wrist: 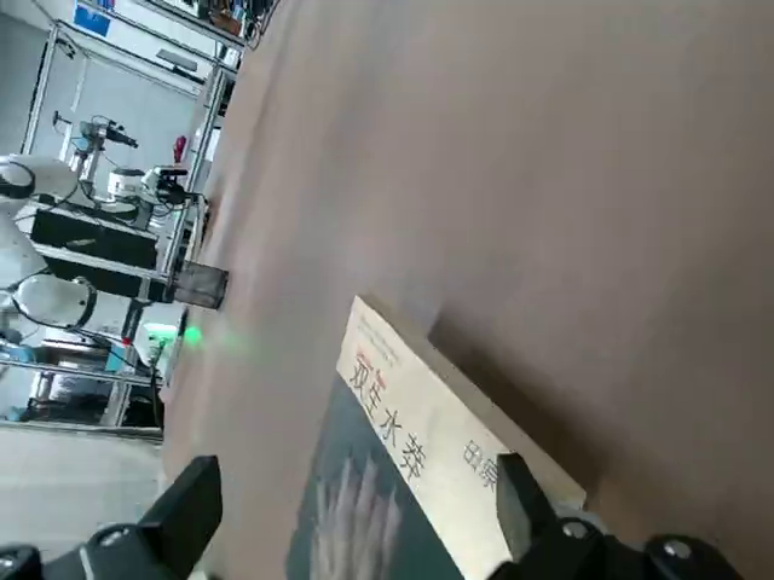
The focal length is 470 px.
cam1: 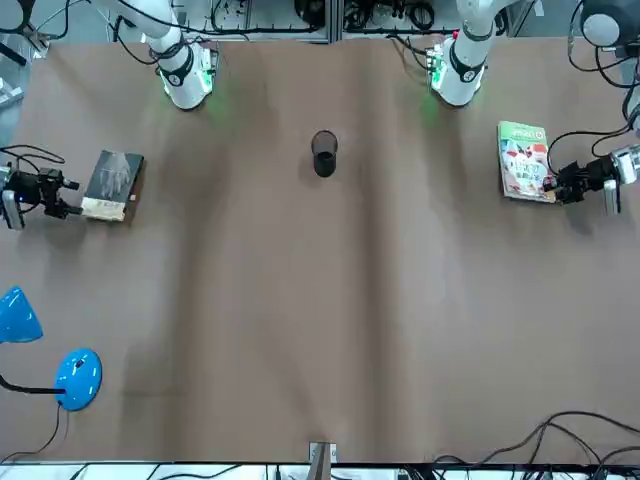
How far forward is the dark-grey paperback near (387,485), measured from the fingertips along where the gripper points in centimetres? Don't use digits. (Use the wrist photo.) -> eight centimetres
